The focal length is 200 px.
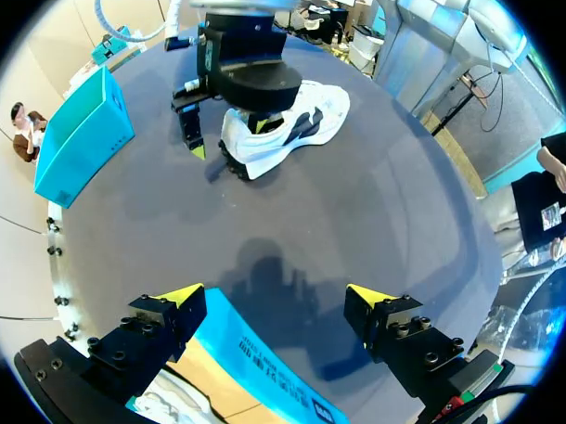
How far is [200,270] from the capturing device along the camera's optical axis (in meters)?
0.28

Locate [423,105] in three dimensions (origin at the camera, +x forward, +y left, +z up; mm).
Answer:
(625, -647, 486)

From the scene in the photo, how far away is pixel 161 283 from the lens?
272mm

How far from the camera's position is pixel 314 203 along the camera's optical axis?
0.33 metres

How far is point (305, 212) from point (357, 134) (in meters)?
0.22

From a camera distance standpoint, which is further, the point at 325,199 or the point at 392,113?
the point at 392,113

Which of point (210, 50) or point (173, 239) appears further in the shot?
point (173, 239)

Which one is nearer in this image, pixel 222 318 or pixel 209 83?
pixel 209 83

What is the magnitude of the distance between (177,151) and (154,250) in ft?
0.65

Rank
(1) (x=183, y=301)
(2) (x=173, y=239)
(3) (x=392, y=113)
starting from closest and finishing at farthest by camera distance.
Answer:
1. (1) (x=183, y=301)
2. (2) (x=173, y=239)
3. (3) (x=392, y=113)

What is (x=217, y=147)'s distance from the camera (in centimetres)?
35.1

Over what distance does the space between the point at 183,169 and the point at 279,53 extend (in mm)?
277

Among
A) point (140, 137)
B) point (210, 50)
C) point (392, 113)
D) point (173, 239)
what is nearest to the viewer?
point (210, 50)

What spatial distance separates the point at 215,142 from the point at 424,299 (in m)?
0.52

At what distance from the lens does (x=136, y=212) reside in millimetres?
303

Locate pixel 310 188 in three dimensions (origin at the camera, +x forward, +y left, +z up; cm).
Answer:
(33.6, -4.7, 4.0)

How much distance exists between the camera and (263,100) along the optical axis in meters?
0.13

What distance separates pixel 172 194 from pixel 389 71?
93.0 cm

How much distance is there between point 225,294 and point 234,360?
5.34 inches

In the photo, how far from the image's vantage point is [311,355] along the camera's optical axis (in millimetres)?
254

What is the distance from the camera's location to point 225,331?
18.6 centimetres

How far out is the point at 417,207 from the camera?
341mm

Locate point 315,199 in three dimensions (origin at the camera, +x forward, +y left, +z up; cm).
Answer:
(33.0, -5.6, 2.0)
